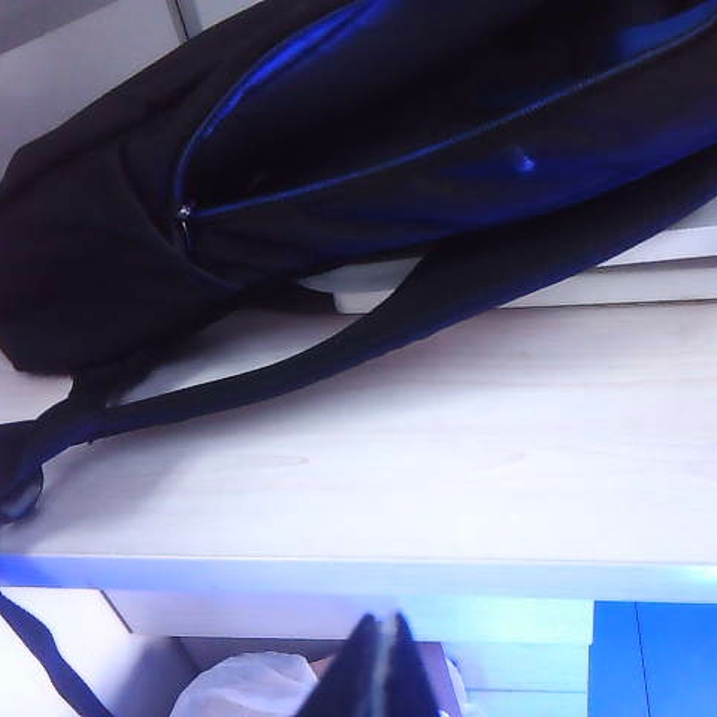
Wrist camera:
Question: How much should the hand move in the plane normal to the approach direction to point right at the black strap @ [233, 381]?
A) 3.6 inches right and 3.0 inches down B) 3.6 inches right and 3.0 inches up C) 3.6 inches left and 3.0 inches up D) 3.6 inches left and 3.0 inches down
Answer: D

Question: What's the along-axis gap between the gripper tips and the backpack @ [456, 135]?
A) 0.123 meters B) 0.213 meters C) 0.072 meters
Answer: B

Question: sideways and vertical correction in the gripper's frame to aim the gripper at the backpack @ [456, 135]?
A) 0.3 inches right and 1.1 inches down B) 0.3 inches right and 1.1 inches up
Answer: B

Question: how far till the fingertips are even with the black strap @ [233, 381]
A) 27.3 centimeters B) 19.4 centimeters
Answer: B

